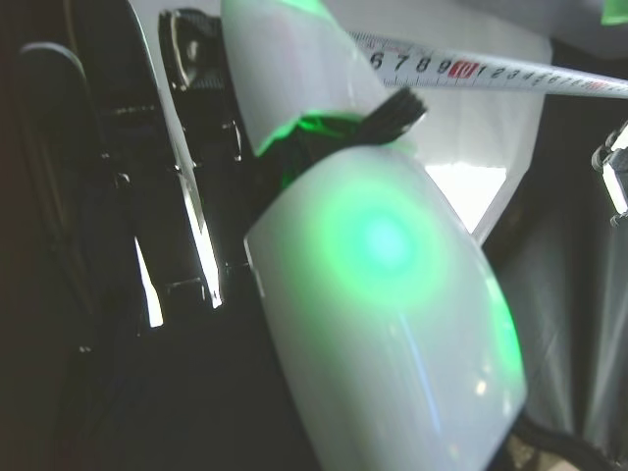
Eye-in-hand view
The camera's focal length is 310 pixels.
How far is point (x=506, y=246) from me, looking through this camera?
1) 722 millimetres
2) 1192 millimetres
1

How far off is point (x=460, y=107) from point (x=488, y=180)?
1) 238 millimetres
2) 163 millimetres
2

What is the distance between the camera and point (x=559, y=158)?
1) 858 millimetres
2) 600 millimetres
2

Compute the depth of point (x=488, y=180) in camera coordinates.
1) 1178 millimetres
2) 2435 millimetres
3) 570 millimetres
3

Need depth of point (x=460, y=107) from the camera.
1) 328 millimetres
2) 684 millimetres
3) 988 millimetres
4) 473 millimetres
4

